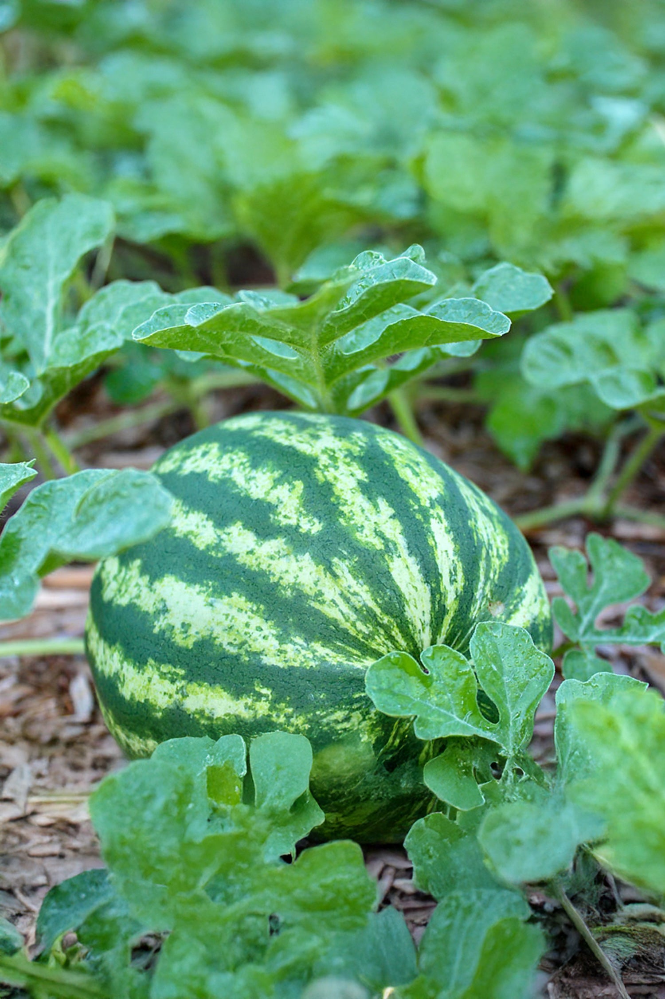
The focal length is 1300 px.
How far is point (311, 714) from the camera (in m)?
0.62
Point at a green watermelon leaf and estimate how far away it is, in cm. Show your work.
Position in the image: (331, 331)
Edges: (137, 340), (508, 322)
Size in the image = √((508 - 137)² + (340 - 322)²) = 371 px
True size ≈ 18.6 cm
Distance from the camera = focal length × true size / size in the image = 1300 × 18.6 / 371 = 65.2 cm
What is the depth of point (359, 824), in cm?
65.1
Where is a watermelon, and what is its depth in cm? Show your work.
Position in the image: (306, 601)
Edges: (94, 668), (517, 532)
Size in the image = √((517 - 94)² + (668 - 532)²) = 444 px
True size ≈ 22.0 cm
Distance from the camera = focal length × true size / size in the image = 1300 × 22.0 / 444 = 64.4 cm
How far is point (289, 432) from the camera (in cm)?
68.7
